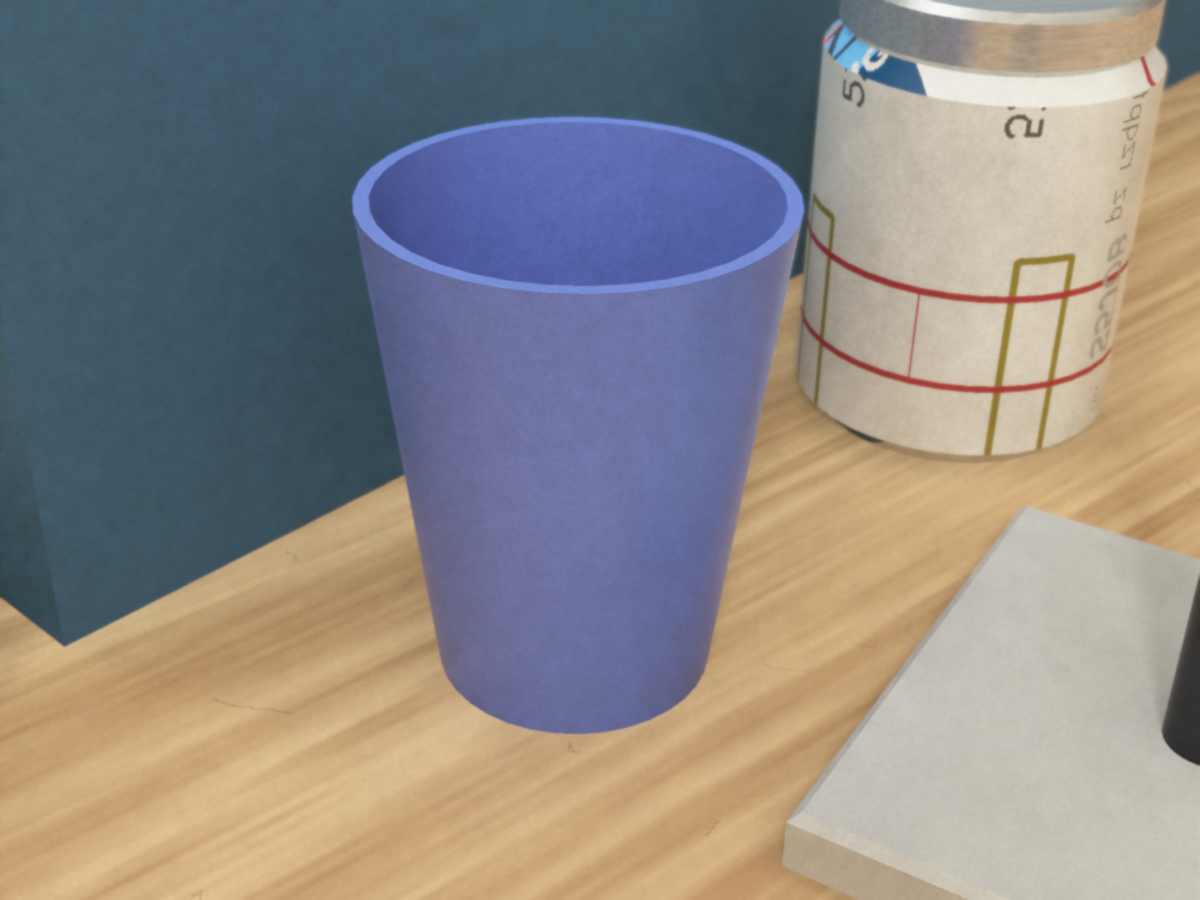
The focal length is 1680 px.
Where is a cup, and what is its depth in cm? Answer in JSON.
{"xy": [576, 396], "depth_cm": 29.3}
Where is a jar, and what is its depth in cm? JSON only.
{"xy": [974, 218], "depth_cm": 39.9}
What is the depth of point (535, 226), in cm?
35.8
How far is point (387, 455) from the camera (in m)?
0.423
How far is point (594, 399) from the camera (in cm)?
29.4
